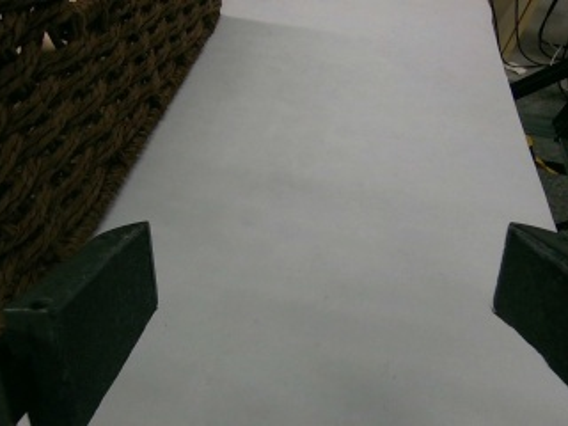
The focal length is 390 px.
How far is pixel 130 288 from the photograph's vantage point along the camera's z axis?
0.268 ft

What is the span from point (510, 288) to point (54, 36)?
0.547ft

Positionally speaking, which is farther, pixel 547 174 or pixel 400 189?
pixel 547 174

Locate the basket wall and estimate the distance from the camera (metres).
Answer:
[20, 132], 0.132 metres

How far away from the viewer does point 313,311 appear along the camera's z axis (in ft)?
0.56

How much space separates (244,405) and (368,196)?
123mm

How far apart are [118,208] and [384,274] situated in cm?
13.6

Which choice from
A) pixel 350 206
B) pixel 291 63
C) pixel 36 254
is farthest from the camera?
pixel 291 63

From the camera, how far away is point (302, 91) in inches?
10.45

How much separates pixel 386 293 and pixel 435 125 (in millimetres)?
133

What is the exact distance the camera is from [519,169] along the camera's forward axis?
23.4cm

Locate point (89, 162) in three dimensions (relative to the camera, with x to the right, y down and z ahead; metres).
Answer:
(-0.086, -0.022, 0.172)

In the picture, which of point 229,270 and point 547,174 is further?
point 547,174

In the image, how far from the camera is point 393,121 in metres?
0.25

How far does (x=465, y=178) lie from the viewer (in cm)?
22.6

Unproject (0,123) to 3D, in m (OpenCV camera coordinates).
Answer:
(-0.090, -0.029, 0.123)

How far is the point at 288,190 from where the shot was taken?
8.32 inches

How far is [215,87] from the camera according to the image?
0.858 feet
